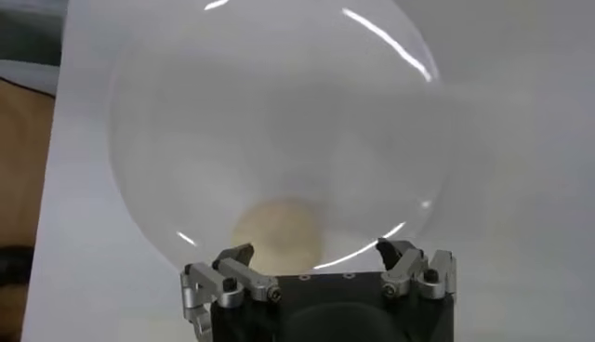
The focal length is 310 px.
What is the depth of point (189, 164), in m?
0.29
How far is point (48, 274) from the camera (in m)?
0.28
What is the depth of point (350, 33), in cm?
30.3
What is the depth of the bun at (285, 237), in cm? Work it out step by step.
Real size ≈ 8.8 cm
Edges: (231, 237), (322, 237)
Size in the image = 322 - 231 = 91 px
Distance from the camera = focal length * real size / size in the image = 310 * 8.8 / 91 = 30.0 cm
